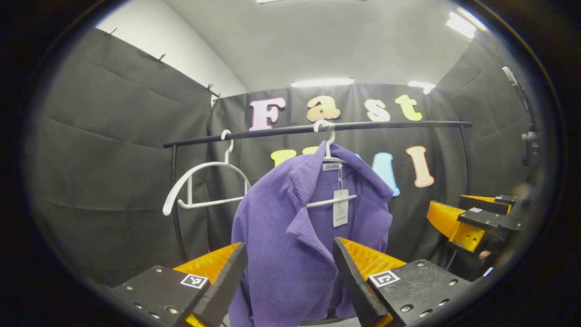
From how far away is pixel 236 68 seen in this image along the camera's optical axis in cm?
223.9

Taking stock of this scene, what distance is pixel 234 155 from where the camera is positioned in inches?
45.28

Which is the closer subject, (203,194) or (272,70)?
(203,194)

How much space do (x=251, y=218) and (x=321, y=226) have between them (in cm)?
18.7

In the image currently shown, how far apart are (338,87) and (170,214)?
158.8 centimetres

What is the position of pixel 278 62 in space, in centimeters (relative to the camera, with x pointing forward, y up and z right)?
(215.1, 173.9, -17.2)

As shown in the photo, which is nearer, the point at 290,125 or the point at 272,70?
the point at 290,125

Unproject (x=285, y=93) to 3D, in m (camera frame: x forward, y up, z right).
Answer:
(1.262, 0.637, -0.035)

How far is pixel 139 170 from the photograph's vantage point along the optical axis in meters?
0.669

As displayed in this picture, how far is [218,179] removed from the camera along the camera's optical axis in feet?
3.634

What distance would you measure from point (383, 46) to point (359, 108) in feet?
5.263

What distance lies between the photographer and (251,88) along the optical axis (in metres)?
2.799

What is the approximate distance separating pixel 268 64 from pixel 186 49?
132.9 centimetres

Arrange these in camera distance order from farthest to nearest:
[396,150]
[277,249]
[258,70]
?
[258,70]
[396,150]
[277,249]

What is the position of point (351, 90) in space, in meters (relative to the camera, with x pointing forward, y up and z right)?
(1.161, 0.643, 0.483)

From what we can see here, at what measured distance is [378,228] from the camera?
1.091 feet

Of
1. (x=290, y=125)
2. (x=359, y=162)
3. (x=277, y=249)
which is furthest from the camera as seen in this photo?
(x=290, y=125)

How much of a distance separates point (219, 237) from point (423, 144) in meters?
1.523

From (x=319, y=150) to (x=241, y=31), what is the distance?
2308 mm

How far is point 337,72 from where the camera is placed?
2.282 metres

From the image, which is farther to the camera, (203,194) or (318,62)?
(318,62)

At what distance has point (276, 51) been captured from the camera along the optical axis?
1.928 meters

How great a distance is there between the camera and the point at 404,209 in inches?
29.53
